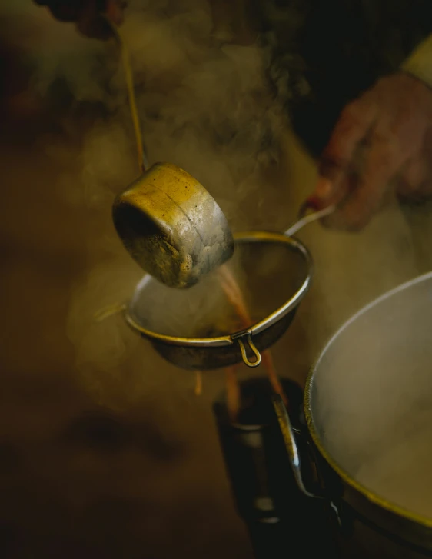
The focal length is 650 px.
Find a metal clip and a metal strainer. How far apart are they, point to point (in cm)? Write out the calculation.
Metal clip: pixel (244, 348), depth: about 47.0 cm
Metal strainer: pixel (211, 312), depth: about 64.2 cm
Offset across the image: about 3.0 cm
Depth offset = 64.2 - 47.0 = 17.2 cm
Total distance = sqrt(offset across the image^2 + depth offset^2) = sqrt(3.0^2 + 17.2^2) = 17.5 cm
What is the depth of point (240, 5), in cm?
64.4
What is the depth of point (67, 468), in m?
0.760
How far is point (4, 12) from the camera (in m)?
0.650
